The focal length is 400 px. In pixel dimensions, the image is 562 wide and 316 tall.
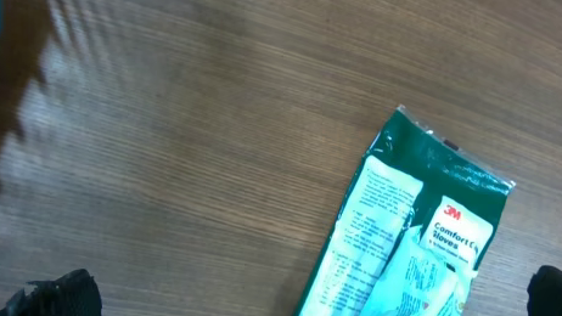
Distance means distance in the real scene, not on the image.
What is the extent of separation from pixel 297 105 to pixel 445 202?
14.2 cm

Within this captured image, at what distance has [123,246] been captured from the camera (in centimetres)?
27.8

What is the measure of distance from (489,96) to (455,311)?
0.613 ft

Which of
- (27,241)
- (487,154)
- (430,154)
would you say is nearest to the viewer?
(27,241)

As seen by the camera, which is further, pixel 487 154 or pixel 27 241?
pixel 487 154

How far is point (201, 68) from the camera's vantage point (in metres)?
0.292

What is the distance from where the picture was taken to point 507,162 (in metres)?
0.334

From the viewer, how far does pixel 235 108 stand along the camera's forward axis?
0.968ft

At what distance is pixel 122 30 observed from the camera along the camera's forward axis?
0.931ft

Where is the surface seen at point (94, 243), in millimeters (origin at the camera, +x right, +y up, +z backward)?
(-123, -57, -275)

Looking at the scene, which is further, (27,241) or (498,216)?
(498,216)

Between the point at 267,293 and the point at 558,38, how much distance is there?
0.356 m

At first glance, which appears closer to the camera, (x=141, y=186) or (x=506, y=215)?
(x=141, y=186)

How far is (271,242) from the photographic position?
0.969ft

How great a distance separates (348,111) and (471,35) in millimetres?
138

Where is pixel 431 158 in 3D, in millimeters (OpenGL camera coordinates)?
(121, -1, -307)

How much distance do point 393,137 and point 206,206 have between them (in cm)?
15.1

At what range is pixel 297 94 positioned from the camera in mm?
304

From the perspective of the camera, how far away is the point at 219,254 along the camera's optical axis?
28.9cm

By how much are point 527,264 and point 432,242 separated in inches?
4.33

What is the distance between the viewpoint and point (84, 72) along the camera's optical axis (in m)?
0.279

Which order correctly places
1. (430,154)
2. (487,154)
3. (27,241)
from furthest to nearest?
(487,154), (430,154), (27,241)

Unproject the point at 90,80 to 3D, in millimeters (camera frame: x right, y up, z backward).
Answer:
(-127, 52, -279)
